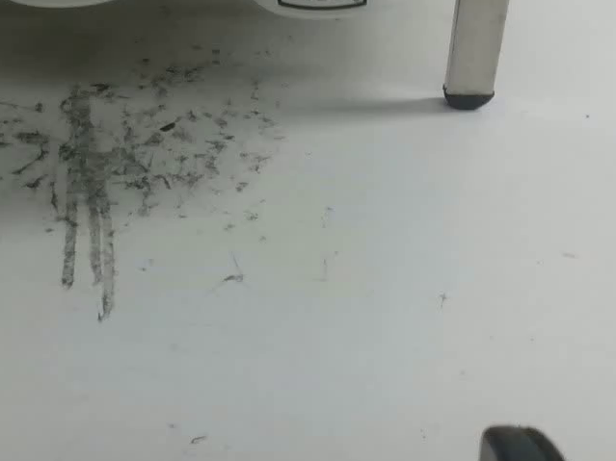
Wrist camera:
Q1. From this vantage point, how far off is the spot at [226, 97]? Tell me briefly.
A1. The spot at [226, 97] lies at roughly 0.388 meters from the camera.

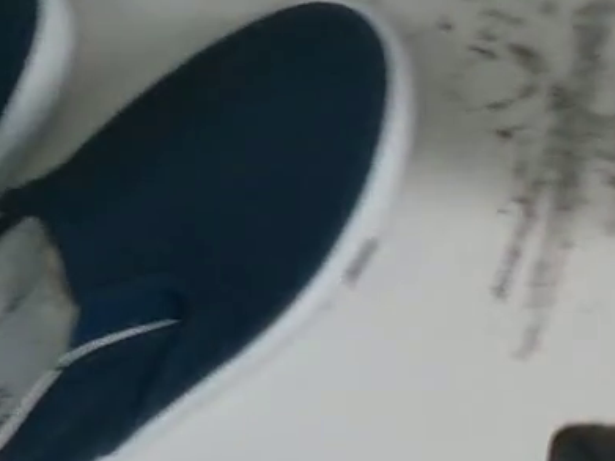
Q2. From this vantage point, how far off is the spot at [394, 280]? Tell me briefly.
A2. The spot at [394, 280] lies at roughly 0.485 meters from the camera.

